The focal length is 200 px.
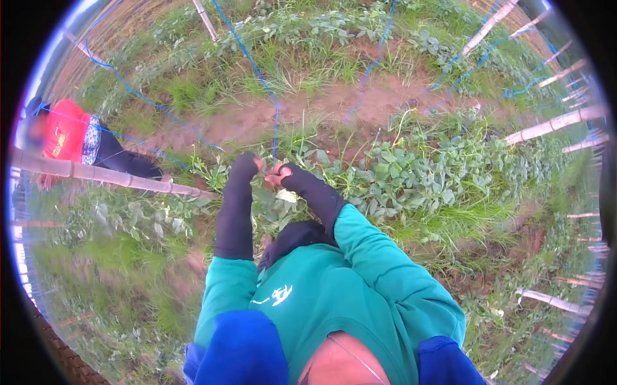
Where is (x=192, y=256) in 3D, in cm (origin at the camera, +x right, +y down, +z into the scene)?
(-91.7, 45.4, 124.8)

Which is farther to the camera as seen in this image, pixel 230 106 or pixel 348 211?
pixel 230 106

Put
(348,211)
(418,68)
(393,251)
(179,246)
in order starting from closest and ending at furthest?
(393,251) < (348,211) < (179,246) < (418,68)

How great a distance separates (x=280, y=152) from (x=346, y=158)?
16.52 inches

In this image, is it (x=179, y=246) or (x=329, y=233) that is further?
(x=179, y=246)

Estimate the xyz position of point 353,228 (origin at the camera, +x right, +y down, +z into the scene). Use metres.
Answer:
(0.080, 0.063, 0.383)

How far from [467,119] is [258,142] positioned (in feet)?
5.122

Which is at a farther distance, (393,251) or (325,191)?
(325,191)

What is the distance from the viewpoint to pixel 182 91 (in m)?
1.146

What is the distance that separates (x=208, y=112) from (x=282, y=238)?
1.352 metres

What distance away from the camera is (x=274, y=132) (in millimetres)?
1312

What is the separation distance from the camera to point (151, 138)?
131.1cm

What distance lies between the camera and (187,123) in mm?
1312

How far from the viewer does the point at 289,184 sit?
468 millimetres

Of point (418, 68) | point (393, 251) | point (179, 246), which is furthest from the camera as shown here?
point (418, 68)

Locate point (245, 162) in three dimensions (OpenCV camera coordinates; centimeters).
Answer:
(-15.6, -7.9, 42.9)

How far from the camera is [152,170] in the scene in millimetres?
1071

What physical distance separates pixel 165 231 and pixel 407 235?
5.609 ft

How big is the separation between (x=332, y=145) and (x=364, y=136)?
8.66 inches

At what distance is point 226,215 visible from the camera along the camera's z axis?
369 millimetres

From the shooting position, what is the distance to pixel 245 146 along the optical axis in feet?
3.991

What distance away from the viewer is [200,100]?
124.0 cm

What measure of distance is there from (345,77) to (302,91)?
34.2 centimetres
